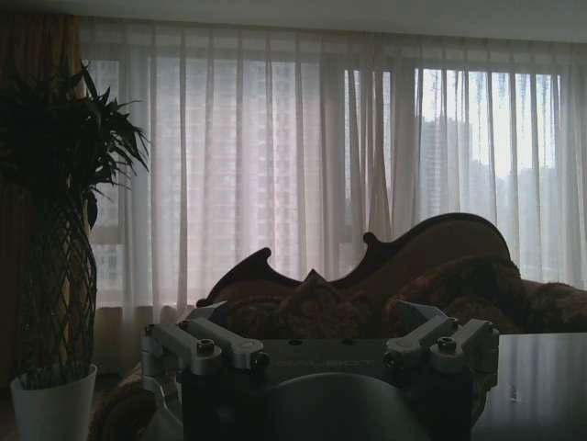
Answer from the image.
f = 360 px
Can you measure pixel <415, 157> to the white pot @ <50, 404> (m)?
~2.45 meters

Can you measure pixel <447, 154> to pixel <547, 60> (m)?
~1.05 meters

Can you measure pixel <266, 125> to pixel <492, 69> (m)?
~1.70 meters

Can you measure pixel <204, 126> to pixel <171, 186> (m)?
~0.44 meters

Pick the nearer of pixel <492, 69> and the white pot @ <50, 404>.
The white pot @ <50, 404>, it seems.

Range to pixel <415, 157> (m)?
2.53 meters, roughly.

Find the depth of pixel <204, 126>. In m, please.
Close to 2.37 meters.

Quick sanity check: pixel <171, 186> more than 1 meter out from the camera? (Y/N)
Y

